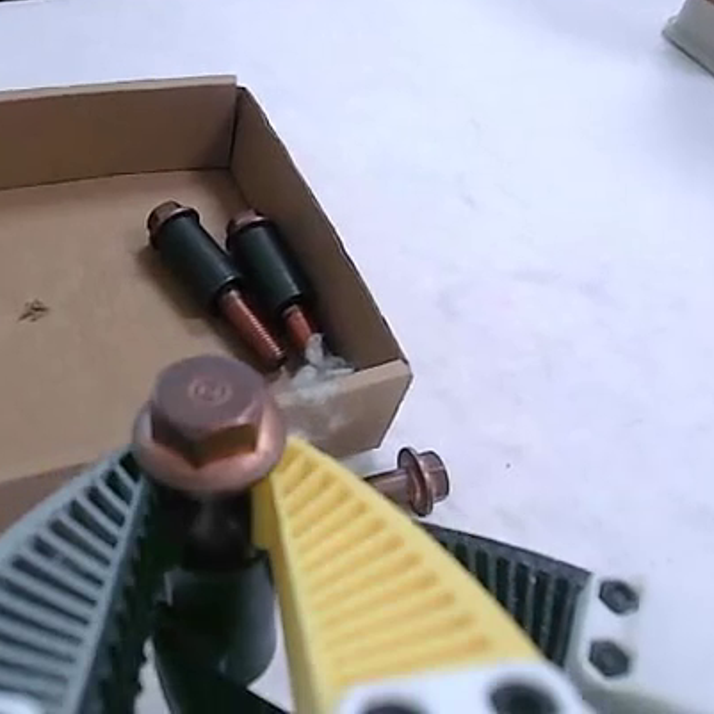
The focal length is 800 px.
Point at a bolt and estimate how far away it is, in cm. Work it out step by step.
Location: (415, 483)
Endpoints: (397, 463), (433, 503)
Apparent span = √((433 - 397)² + (503 - 463)²) = 54 px
Real span ≈ 1.8 cm
Depth = focal length × real span / apparent span = 800 × 1.8 / 54 = 26.7 cm
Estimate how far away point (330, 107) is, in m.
0.422
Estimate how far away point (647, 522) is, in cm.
27.5
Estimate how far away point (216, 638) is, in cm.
14.2
